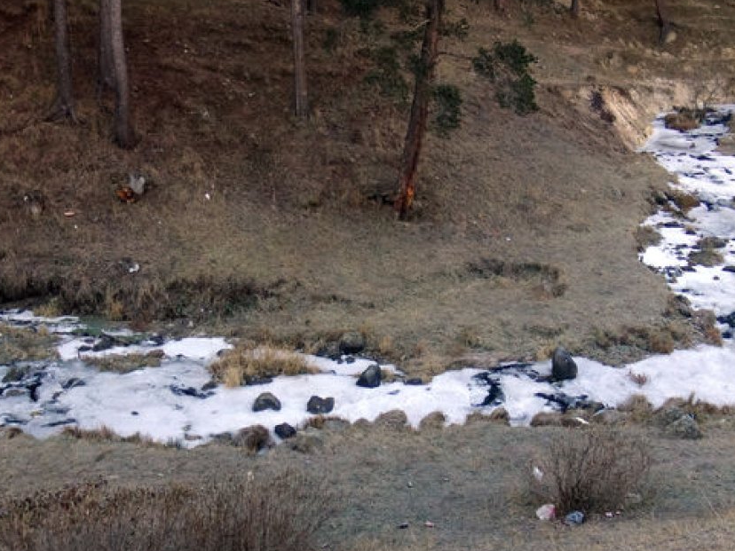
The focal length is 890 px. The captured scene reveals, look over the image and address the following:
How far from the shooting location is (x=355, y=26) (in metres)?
26.8

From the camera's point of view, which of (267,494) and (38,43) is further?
(38,43)

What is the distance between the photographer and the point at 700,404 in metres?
12.4

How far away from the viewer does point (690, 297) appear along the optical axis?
1693cm

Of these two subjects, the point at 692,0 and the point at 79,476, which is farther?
the point at 692,0

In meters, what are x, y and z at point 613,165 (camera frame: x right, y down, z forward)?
(7.02, -3.13, 25.14)

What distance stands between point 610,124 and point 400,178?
39.1 ft

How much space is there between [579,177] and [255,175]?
8520 mm

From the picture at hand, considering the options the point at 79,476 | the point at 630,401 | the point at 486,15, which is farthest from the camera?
the point at 486,15

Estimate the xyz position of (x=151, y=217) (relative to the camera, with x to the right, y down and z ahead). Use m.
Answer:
(-4.50, -1.21, 18.82)

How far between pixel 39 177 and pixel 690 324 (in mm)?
13607

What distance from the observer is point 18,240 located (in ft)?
58.6

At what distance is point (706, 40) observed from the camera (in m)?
41.8

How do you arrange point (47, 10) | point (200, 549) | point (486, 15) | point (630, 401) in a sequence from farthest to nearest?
1. point (486, 15)
2. point (47, 10)
3. point (630, 401)
4. point (200, 549)

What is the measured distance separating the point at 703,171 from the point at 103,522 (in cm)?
2314

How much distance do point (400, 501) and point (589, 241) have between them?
1136cm

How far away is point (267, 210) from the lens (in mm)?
19579

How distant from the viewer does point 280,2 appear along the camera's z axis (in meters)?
30.7

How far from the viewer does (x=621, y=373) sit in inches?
545

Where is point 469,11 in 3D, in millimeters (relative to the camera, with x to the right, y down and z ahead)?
(4570, -11884, 39746)

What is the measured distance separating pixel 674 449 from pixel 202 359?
7.40 meters

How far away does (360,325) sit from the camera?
50.4ft

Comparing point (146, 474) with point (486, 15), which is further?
point (486, 15)
